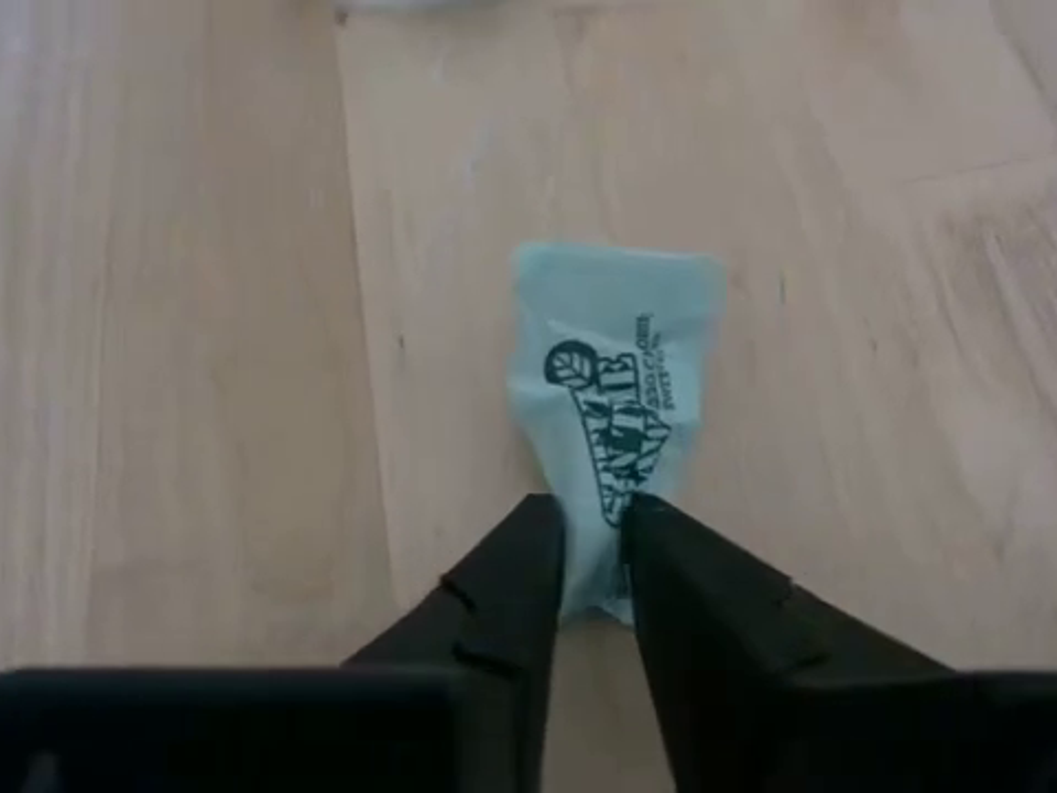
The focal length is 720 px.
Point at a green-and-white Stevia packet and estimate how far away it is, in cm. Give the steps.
Position in the image: (619, 307)
Edges: (597, 607), (621, 251)
Apparent size = √((621 - 597)² + (607 - 251)²) = 357 px
Physical size ≈ 5.5 cm
Depth = focal length × physical size / apparent size = 720 × 5.5 / 357 = 11.1 cm
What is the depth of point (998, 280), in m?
0.13
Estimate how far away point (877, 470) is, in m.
0.12
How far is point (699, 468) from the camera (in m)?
0.12
